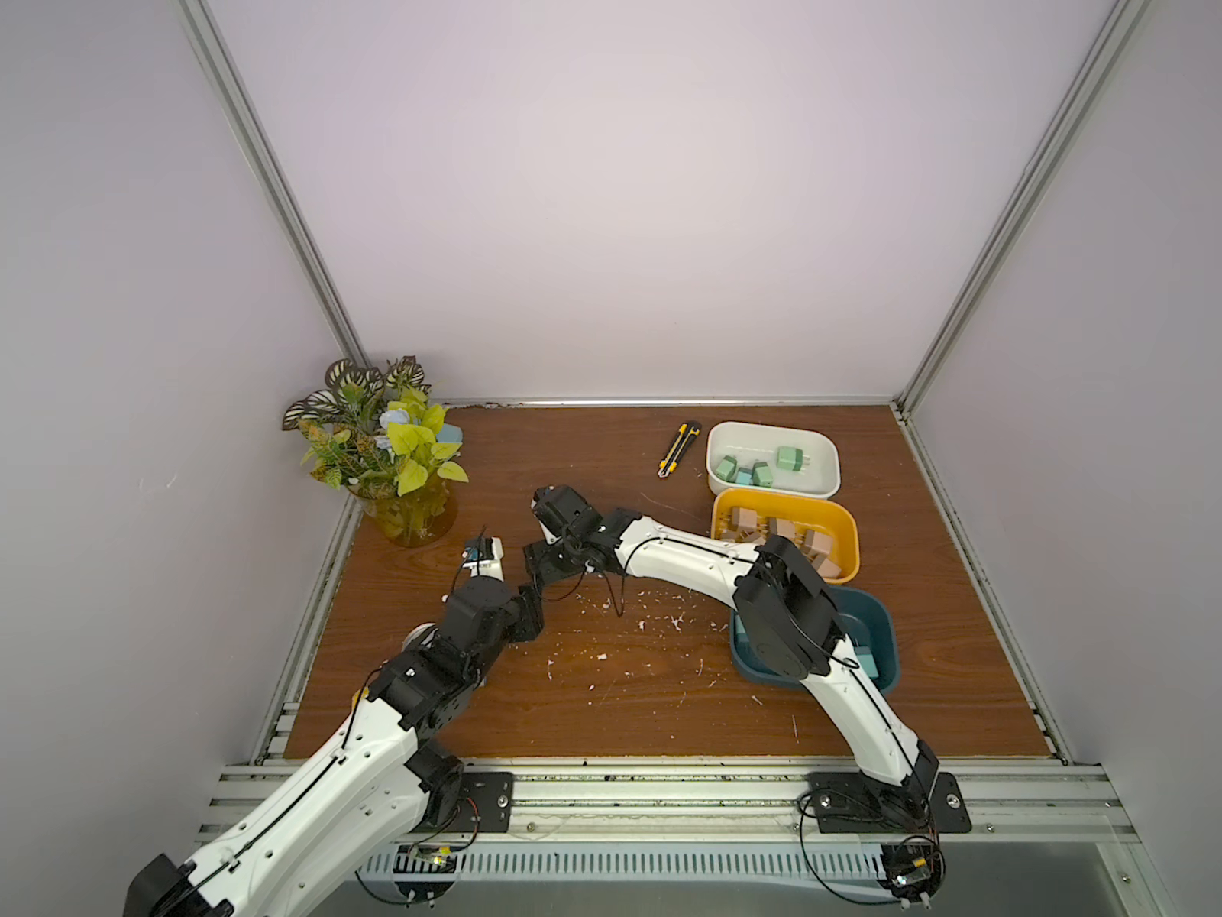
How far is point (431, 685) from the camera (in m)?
0.566
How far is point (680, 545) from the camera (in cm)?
64.2
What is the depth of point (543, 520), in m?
0.768
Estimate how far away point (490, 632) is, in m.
0.612
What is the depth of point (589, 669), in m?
0.868
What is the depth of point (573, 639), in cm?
90.1
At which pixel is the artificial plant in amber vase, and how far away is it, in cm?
(395, 446), 81.9 cm
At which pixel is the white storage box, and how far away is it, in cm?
(765, 458), 111.1 cm
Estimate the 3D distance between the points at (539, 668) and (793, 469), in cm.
60.9
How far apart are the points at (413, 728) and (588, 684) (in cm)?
35.9
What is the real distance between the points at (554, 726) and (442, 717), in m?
0.295
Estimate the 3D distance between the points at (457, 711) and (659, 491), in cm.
59.4
